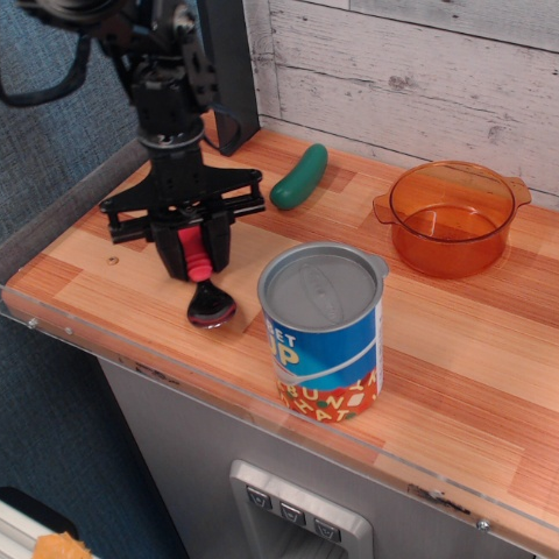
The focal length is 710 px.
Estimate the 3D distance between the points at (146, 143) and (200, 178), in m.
0.042
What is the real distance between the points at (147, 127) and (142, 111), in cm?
1.1
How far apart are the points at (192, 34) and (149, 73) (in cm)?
3.8
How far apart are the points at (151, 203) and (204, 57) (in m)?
0.097
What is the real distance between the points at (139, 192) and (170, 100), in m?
0.078
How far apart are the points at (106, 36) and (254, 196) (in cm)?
13.9
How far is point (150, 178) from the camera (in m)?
0.457
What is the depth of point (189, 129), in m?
0.411
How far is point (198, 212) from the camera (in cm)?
46.2
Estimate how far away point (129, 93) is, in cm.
40.3
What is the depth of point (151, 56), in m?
0.411
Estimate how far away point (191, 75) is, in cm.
38.3
